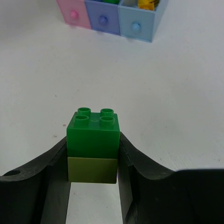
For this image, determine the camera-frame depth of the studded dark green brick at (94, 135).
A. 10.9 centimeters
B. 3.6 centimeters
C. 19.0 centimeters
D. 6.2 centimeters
A
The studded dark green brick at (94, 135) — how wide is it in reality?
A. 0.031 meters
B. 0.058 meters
A
